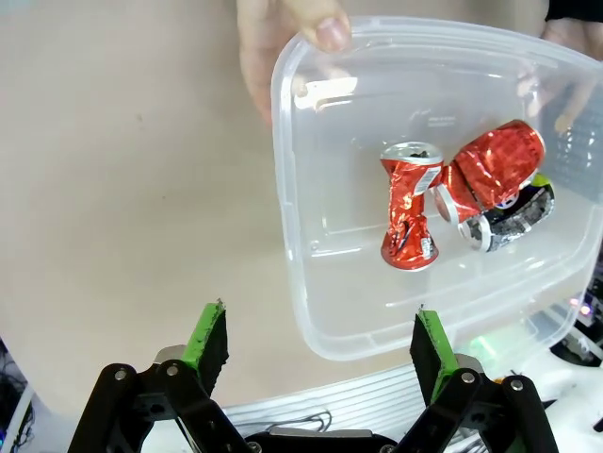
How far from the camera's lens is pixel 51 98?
0.280 metres

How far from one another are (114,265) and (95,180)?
0.104 m

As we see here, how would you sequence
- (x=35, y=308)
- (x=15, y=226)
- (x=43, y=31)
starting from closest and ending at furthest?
1. (x=43, y=31)
2. (x=15, y=226)
3. (x=35, y=308)

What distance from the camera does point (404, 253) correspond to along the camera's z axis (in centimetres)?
27.2

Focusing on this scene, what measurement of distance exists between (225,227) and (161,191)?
0.084m

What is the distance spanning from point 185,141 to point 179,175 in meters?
0.037

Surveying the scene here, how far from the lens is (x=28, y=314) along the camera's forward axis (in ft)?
1.172

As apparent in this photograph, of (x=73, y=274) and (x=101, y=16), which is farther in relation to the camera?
(x=73, y=274)

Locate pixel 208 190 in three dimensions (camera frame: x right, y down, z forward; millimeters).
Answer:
(-101, -45, 361)

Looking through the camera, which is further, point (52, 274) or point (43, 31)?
point (52, 274)

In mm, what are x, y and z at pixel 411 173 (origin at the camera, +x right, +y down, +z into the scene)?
(84, -45, 251)

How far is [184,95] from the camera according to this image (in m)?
0.319

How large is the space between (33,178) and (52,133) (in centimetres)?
5.9

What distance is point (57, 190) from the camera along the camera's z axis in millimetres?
318

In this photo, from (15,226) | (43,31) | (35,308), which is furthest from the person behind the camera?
(35,308)

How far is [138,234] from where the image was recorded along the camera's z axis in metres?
0.360

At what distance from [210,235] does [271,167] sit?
0.104 meters

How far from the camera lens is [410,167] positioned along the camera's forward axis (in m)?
0.251

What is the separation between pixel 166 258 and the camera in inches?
14.86

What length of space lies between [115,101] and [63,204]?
13.3cm

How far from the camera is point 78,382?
1.352 feet

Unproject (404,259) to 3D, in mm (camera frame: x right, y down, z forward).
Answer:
(86, 23, 274)
